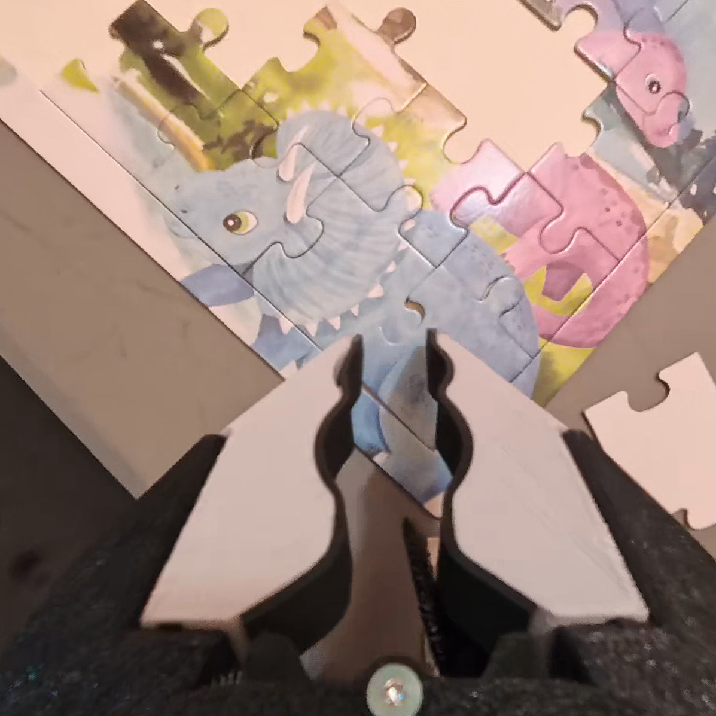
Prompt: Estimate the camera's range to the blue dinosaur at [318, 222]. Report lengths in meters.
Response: It's about 0.170m away.

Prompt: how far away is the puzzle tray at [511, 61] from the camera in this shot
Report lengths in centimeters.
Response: I'd say 17.6cm.

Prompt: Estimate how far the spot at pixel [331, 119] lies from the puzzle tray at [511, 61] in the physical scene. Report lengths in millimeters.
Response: approx 68mm

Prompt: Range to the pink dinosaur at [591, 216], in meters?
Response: Maybe 0.167m.

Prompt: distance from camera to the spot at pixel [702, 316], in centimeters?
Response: The camera is 16.2cm from the spot at pixel [702, 316].

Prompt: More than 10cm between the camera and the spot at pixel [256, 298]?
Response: yes

